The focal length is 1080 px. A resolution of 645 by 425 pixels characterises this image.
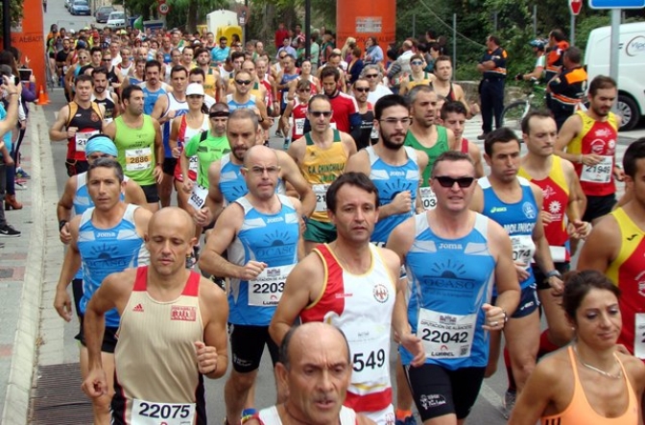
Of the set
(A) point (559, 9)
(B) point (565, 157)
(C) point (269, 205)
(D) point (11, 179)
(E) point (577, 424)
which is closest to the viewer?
(E) point (577, 424)

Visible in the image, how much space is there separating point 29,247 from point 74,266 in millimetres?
5117

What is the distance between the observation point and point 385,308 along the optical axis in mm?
4828

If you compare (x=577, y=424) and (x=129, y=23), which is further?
(x=129, y=23)

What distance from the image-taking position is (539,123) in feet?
23.7

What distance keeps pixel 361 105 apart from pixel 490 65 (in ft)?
22.8

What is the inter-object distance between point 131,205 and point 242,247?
78cm

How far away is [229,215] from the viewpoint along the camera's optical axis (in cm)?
620

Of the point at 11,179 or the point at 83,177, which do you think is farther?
the point at 11,179

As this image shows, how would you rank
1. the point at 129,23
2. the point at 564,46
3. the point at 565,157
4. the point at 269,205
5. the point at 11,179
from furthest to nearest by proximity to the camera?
the point at 129,23
the point at 564,46
the point at 11,179
the point at 565,157
the point at 269,205

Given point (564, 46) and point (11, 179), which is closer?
point (11, 179)

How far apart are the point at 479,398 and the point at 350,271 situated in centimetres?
260

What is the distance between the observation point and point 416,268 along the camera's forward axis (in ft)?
17.7

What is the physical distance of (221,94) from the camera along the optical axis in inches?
698

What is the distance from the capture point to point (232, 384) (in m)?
6.36

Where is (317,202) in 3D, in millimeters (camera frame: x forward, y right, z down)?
(8609, -42, -76)

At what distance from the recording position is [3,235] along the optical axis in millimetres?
11969

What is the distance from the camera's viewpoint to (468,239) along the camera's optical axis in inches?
210

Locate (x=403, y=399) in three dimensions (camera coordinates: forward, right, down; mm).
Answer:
(6219, 466, 1075)

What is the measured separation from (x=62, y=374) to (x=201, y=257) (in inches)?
87.7

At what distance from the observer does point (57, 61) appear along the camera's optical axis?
114 feet

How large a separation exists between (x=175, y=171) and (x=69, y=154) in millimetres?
1130

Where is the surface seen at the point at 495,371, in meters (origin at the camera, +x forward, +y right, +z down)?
(7.19, 1.15, 1.06)
